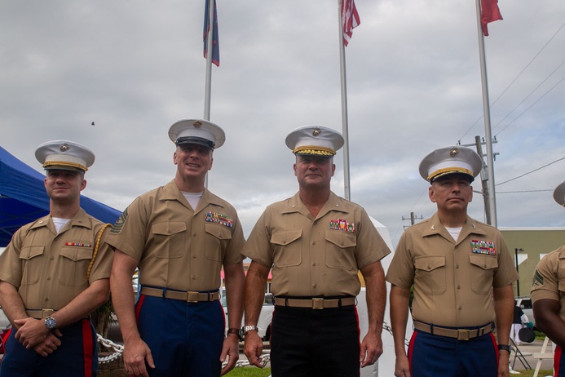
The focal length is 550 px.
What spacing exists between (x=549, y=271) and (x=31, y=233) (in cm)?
310

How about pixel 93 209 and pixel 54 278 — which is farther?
pixel 93 209

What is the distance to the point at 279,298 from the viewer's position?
3060 millimetres

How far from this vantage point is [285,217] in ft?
10.7

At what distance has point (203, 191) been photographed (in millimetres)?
3313

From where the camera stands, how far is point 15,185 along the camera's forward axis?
19.0 ft

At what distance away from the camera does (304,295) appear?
2.99m

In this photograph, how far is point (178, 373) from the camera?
2896 mm

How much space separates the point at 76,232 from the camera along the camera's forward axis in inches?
132

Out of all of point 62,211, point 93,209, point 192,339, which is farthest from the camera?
point 93,209

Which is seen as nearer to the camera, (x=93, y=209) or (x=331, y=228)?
(x=331, y=228)

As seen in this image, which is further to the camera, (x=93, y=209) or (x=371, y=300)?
(x=93, y=209)

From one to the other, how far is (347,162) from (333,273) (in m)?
8.35

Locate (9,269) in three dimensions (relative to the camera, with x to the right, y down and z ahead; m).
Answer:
(-1.59, 0.48, 3.31)

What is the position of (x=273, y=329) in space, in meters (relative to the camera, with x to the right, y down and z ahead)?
(-0.05, 0.79, 3.08)

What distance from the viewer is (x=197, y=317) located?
2.94m

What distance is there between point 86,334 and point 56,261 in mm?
462

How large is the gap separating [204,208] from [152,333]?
29.3 inches

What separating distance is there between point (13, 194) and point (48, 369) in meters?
3.24

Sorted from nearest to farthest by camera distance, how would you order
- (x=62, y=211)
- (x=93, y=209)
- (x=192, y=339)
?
(x=192, y=339) → (x=62, y=211) → (x=93, y=209)

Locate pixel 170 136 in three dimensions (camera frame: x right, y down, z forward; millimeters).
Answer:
(-660, -304, 3339)

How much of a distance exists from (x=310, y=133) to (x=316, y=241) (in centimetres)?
66

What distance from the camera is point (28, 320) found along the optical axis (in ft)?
9.90
